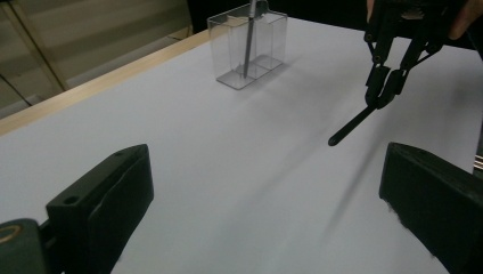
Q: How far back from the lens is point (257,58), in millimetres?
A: 392 mm
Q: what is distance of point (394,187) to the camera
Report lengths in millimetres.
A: 86 mm
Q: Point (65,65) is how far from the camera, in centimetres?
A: 130.3 cm
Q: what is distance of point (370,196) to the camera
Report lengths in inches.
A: 9.6 in
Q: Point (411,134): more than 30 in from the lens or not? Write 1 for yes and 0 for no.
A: 0
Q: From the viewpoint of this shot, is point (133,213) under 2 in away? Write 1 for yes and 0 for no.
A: 0
